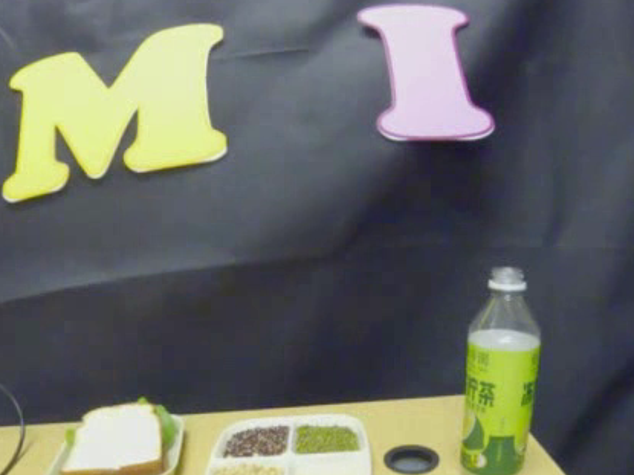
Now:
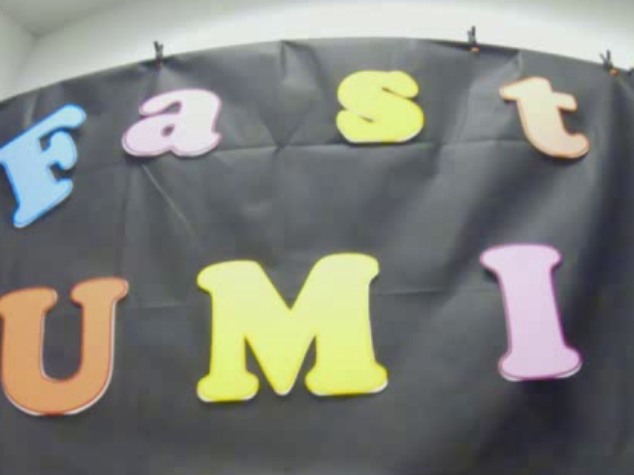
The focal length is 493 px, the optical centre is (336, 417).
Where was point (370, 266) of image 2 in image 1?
[212, 33]
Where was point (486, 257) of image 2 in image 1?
[366, 14]
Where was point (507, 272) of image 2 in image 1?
[394, 29]
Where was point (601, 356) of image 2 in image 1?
[523, 131]
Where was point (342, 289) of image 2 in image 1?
[175, 59]
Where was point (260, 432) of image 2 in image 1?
[75, 228]
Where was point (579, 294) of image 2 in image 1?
[494, 59]
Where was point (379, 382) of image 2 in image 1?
[216, 149]
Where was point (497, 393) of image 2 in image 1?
[375, 157]
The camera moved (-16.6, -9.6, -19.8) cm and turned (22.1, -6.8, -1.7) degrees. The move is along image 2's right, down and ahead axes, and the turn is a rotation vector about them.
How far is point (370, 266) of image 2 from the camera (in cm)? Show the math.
In image 1: (212, 33)
Lens distortion: too large to triangulate
Estimated depth ~ 93.9 cm
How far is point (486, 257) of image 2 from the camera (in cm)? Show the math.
In image 1: (366, 14)
Lens distortion: too large to triangulate
Estimated depth ~ 90.5 cm
